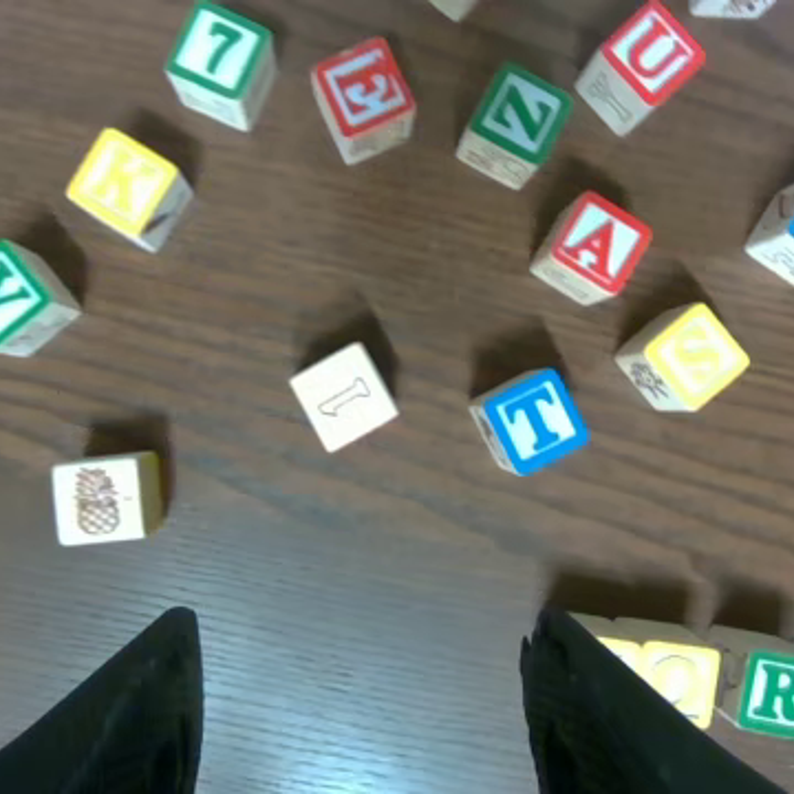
[request] if the blue-lettered cube near column 532, row 426 stays where it is, does the gripper have to go left to line up with it? Return a boolean.
[reply] false
[request] To back the gripper away from the yellow-faced cube near column 129, row 188 along the image's horizontal axis, should it move left or right?
[reply] right
[request] in the image, relative to the red-lettered cube near column 360, row 84, is the yellow-faced cube near column 129, row 188 left or right?
[reply] left
[request] Approaching the yellow-faced cube near column 129, row 188: gripper down or up in the image?
[reply] up
[request] For moving the yellow-faced cube near column 129, row 188 to the blue-lettered cube near column 532, row 426, state the direction in the image: up or down.
[reply] down
[request] Starting at the red-lettered cube near column 360, row 84 in the picture, would you move down or up to reach the blue-lettered cube near column 532, row 426?
[reply] down
